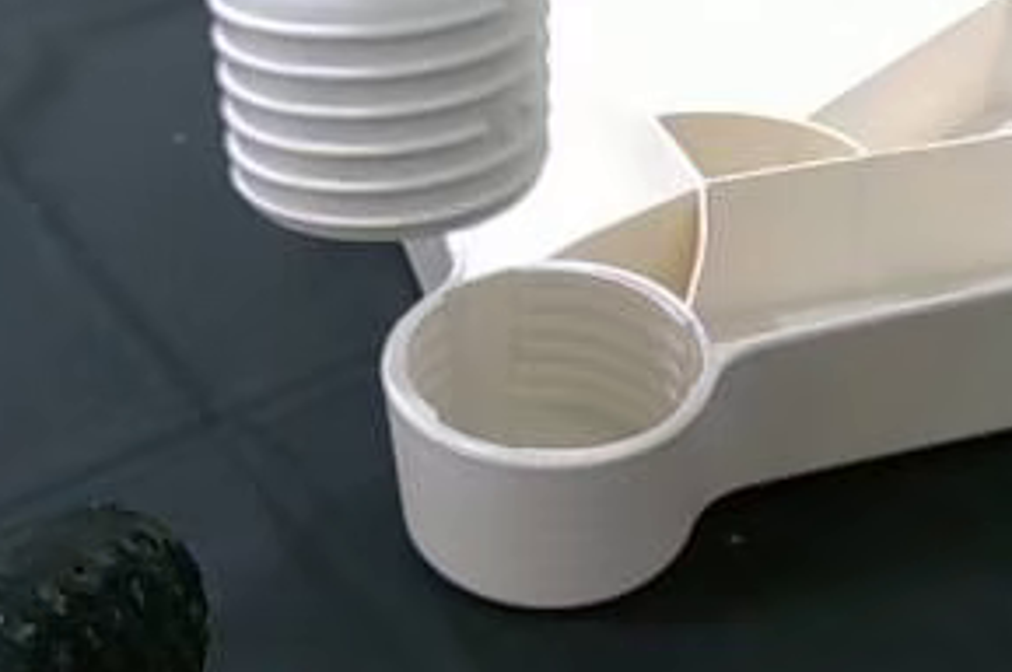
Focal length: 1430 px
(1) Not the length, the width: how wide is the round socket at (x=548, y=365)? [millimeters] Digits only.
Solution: 51
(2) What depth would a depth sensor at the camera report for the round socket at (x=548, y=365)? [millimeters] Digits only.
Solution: 259
